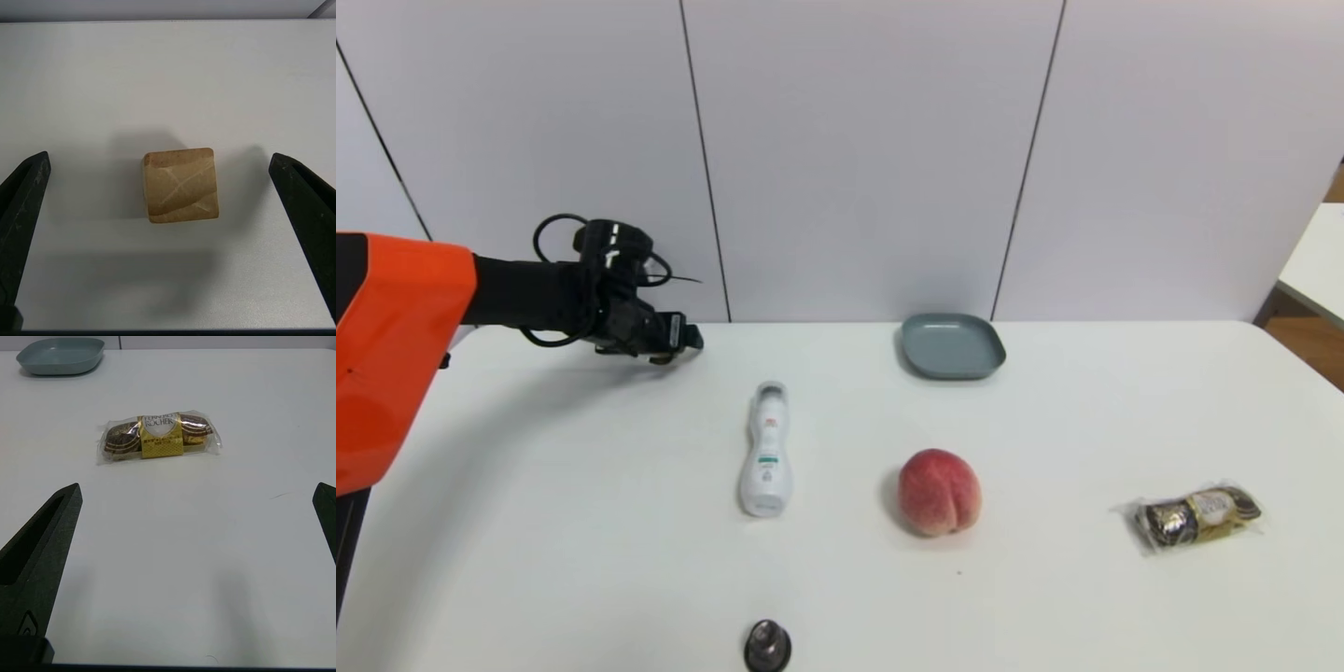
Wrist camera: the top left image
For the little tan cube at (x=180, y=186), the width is 2.7cm.
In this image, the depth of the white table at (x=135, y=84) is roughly 14.1cm.
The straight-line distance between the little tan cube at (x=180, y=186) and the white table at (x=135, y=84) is 5.8cm.
